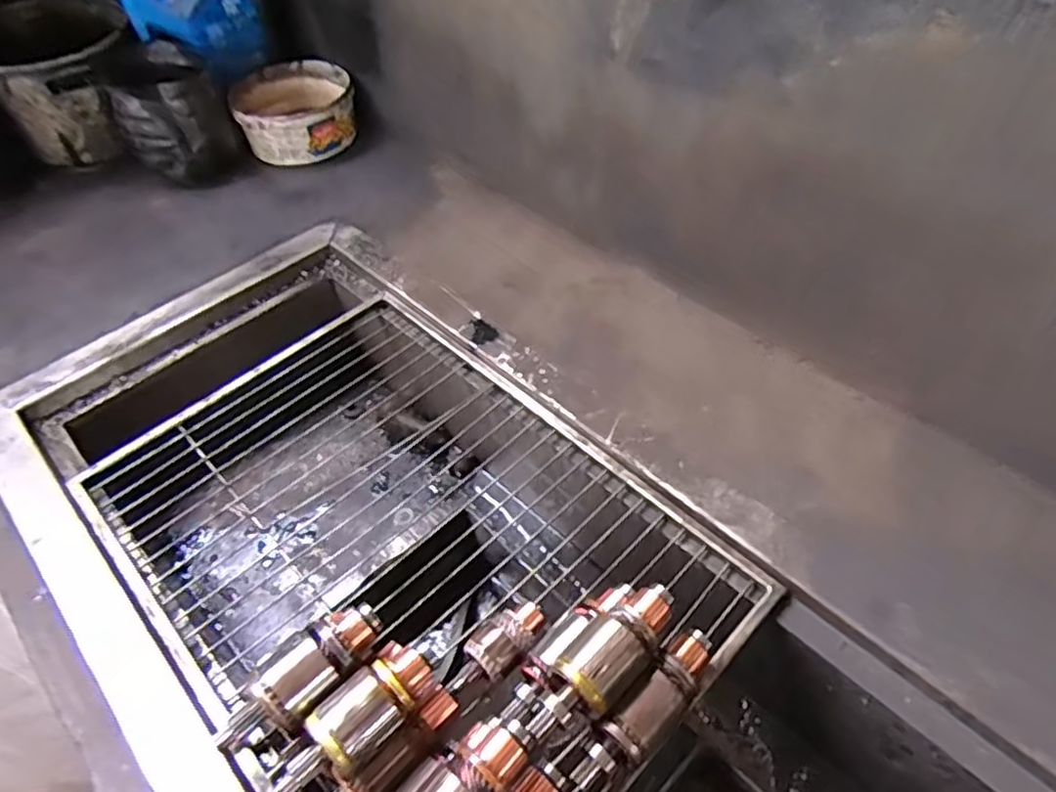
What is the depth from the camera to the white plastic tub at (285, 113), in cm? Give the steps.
Opposite edges: (229, 109), (355, 109)
True size across the view ≈ 21.0 cm
Size in pixels = 355 - 229 = 126 px
Focal length ≈ 670 px
Depth = focal length · true size / size in pixels = 670 · 21.0 / 126 = 111.7 cm
